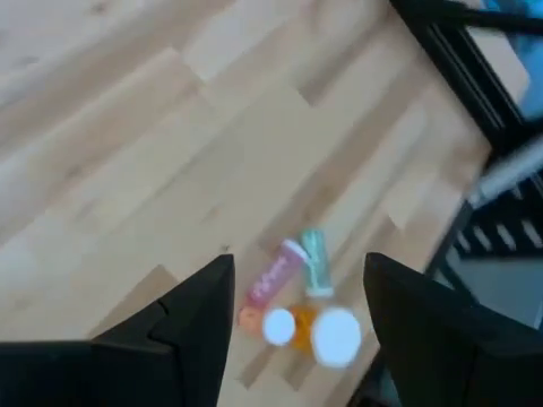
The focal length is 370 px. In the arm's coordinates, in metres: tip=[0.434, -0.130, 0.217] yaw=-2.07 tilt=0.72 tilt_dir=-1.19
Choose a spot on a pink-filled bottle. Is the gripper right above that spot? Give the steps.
Pink-filled bottle: pixel (291, 259)
Going straight down, the gripper lands at: (149, 274)
Error right in the picture ≈ 0.121 m
Error up in the picture ≈ 0.014 m
Picture right, in the arm's axes = (cos(yaw), sin(yaw)) = (cos(-2.07), sin(-2.07)) = (-0.479, -0.878)
Picture up, in the arm's axes = (-sin(yaw), cos(yaw)) = (0.878, -0.479)
Move = error right * picture right + error up * picture up = 0.121 * (-0.479, -0.878) + 0.014 * (0.878, -0.479) = (-0.046, -0.113) m
Target = tip + move = (0.434, -0.130) + (-0.046, -0.113) = (0.388, -0.243) m
Distance to move = sqrt((-0.046)^2 + (-0.113)^2) = 0.122 m
Lined up (within 0.02 m)? 0.122 >= 0.02, so no
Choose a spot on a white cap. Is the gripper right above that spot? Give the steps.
White cap: pixel (336, 338)
Going straight down, the gripper lands at: (149, 274)
Error right in the picture ≈ 0.131 m
Error up in the picture ≈ -0.050 m
Picture right, in the arm's axes = (cos(yaw), sin(yaw)) = (cos(-2.07), sin(-2.07)) = (-0.479, -0.878)
Picture up, in the arm's axes = (-sin(yaw), cos(yaw)) = (0.878, -0.479)
Move = error right * picture right + error up * picture up = 0.131 * (-0.479, -0.878) + (-0.050) * (0.878, -0.479) = (-0.107, -0.091) m
Target = tip + move = (0.434, -0.130) + (-0.107, -0.091) = (0.327, -0.221) m
Distance to move = sqrt((-0.107)^2 + (-0.091)^2) = 0.140 m
Lined up (within 0.02 m)? 0.140 >= 0.02, so no
